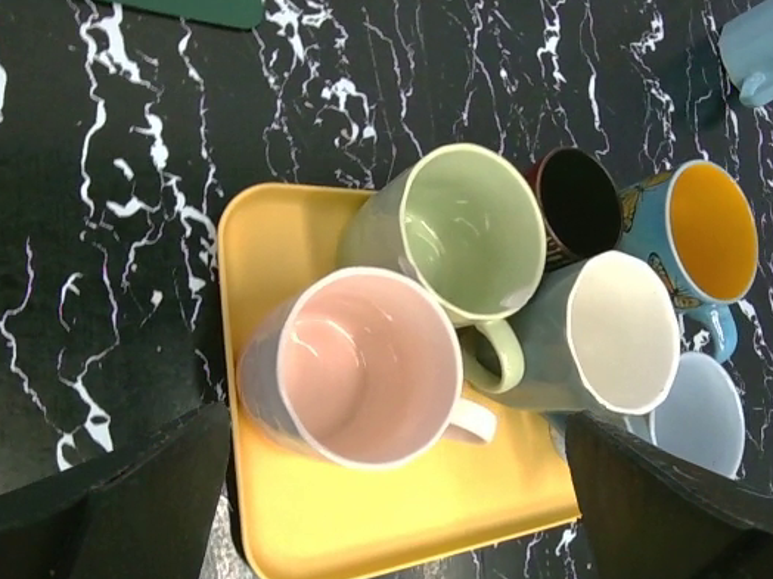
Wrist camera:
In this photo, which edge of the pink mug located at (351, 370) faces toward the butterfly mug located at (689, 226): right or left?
right
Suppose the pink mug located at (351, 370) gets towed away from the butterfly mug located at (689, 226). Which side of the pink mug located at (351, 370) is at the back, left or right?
right
